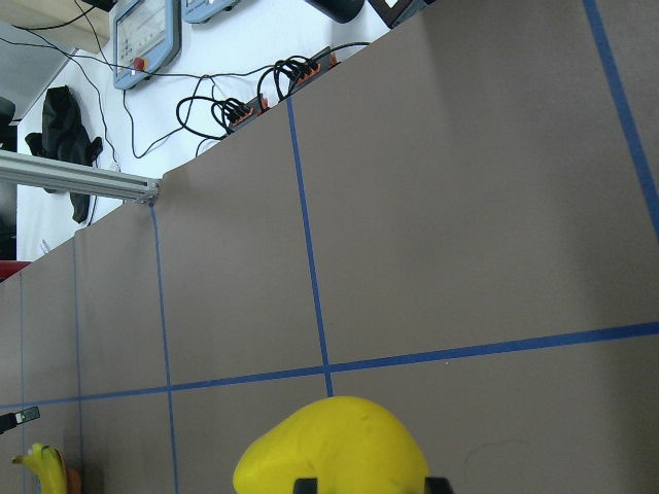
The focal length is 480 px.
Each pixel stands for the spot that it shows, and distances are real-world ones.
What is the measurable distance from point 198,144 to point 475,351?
777 millimetres

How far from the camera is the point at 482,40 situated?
0.52 metres

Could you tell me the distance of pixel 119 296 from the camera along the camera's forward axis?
1.02m

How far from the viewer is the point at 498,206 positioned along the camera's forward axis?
0.50 m

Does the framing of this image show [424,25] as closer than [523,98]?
No

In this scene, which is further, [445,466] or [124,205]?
[124,205]

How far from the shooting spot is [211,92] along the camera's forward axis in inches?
40.26

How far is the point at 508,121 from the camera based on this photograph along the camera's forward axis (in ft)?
1.62

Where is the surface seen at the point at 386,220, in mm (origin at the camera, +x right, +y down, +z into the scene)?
(70, -30, 587)

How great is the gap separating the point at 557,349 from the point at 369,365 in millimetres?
224

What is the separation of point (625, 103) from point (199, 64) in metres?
0.89

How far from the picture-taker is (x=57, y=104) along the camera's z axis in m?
1.50

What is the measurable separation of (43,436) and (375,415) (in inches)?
55.01

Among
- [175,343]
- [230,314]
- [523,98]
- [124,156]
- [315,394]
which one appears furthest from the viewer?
[124,156]

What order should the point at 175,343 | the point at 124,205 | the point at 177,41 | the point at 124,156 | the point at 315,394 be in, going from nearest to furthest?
the point at 315,394
the point at 175,343
the point at 124,205
the point at 177,41
the point at 124,156

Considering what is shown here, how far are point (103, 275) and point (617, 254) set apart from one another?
101.8 centimetres

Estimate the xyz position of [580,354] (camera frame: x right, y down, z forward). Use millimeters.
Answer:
(231, 101, 437)

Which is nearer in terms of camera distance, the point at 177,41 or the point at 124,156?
the point at 177,41

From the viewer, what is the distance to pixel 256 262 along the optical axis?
2.427 ft

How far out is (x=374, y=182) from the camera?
23.75 inches

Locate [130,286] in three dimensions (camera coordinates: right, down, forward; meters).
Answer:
(-0.420, 0.087, 1.000)

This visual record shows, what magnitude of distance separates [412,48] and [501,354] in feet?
1.22

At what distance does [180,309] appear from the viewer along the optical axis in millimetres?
870
